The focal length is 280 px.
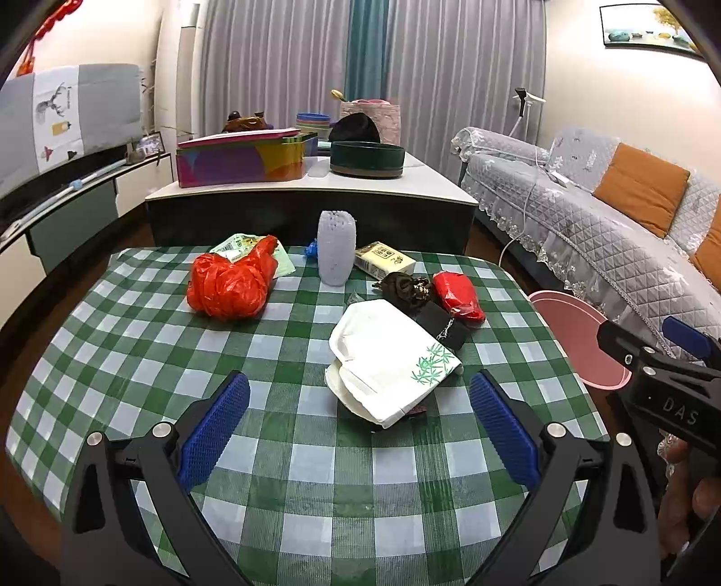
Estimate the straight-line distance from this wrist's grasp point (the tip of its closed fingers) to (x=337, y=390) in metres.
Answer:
0.074

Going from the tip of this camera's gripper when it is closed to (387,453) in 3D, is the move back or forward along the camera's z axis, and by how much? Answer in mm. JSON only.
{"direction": "forward", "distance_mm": 54}

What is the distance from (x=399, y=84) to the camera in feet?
5.627

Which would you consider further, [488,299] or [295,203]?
[295,203]

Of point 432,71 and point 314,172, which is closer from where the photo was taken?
point 314,172

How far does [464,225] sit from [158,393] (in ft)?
1.570

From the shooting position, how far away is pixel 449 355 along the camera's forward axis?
0.189 metres

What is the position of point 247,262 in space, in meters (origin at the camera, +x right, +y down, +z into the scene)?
(-0.134, -0.037, 0.308)

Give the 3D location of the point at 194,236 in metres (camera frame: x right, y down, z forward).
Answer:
(-0.296, -0.102, 0.425)

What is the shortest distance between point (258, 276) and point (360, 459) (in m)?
0.222

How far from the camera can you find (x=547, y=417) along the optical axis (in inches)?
8.08

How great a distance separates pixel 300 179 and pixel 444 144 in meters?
2.062

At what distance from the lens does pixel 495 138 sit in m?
1.471

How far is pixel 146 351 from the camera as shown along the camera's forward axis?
233mm

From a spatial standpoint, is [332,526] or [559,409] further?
[559,409]

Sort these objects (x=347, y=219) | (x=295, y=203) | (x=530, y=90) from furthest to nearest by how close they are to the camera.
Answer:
(x=530, y=90) → (x=295, y=203) → (x=347, y=219)

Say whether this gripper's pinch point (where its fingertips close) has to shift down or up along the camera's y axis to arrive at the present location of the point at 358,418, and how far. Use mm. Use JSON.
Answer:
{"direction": "down", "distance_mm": 66}

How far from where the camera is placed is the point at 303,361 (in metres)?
0.254

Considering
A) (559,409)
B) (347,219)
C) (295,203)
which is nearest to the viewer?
(559,409)

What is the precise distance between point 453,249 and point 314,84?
80.83 inches

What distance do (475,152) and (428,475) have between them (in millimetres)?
1813

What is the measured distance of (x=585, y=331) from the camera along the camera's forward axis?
434mm

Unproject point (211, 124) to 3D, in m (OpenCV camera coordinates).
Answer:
(-1.250, -1.416, 1.749)

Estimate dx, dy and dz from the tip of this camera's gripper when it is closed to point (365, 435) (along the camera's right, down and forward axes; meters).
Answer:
(0.004, 0.076, 0.067)

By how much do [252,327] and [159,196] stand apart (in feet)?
1.087

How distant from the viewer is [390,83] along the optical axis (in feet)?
5.595

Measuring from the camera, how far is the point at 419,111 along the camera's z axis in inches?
72.87
